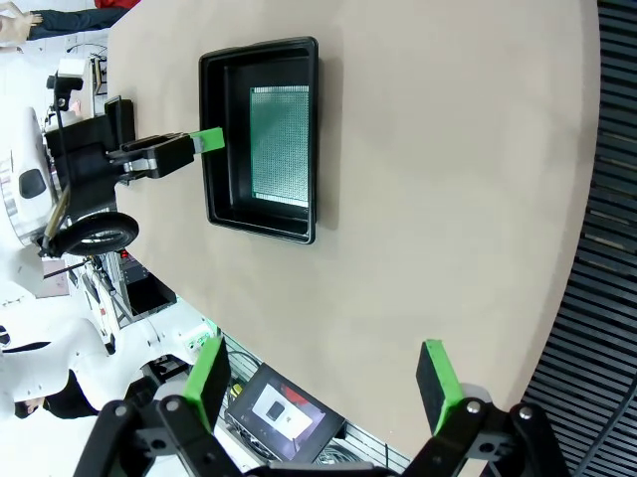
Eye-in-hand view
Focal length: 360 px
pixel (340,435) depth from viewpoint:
675 millimeters.
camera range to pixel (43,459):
1627 millimeters.
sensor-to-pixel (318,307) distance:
391 millimeters.
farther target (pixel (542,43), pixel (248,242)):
Pixel (248,242).
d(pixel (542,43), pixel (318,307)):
330 millimeters.
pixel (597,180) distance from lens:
159 millimeters.
